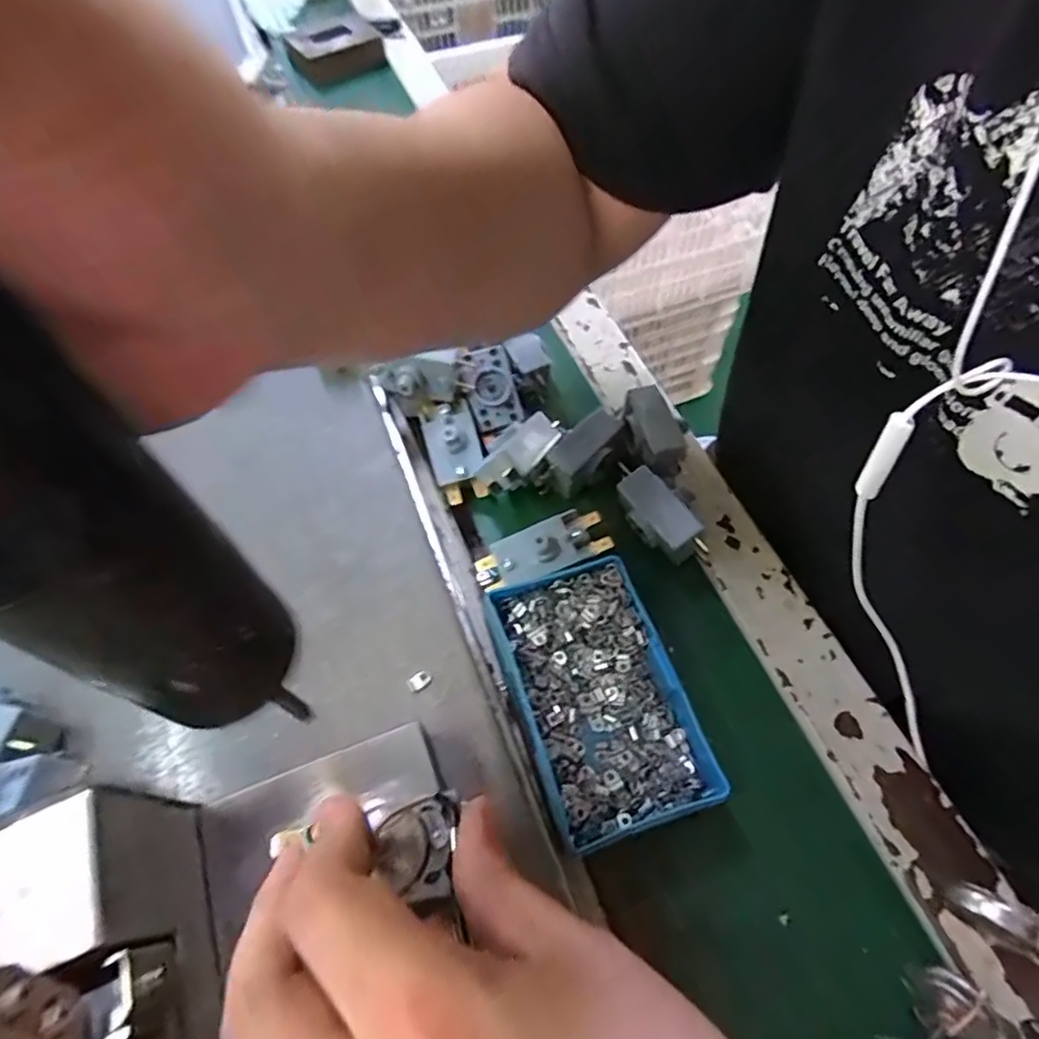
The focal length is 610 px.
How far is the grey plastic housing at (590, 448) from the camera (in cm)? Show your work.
Endpoints: (618, 415), (554, 489)
Physical size ≈ 5.4 cm
Apparent size = √((618 − 554)² + (489 − 415)²) = 98 px
Depth = focal length × physical size ÷ apparent size = 610 × 5.4 ÷ 98 = 33.6 cm
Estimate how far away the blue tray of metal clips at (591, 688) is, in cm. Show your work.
Endpoints: (552, 574), (648, 830)
Physical size ≈ 12.3 cm
Apparent size = √((648 − 552)² + (830 − 574)²) = 273 px
Depth = focal length × physical size ÷ apparent size = 610 × 12.3 ÷ 273 = 27.5 cm
